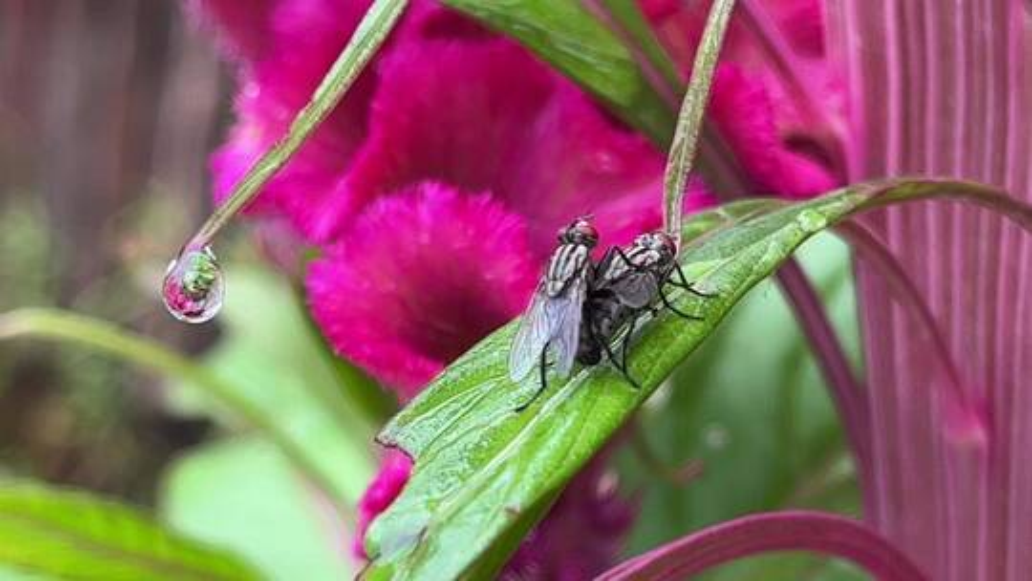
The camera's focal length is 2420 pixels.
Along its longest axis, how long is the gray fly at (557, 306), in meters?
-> 0.010 meters.
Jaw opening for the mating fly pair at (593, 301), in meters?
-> 0.009 meters.
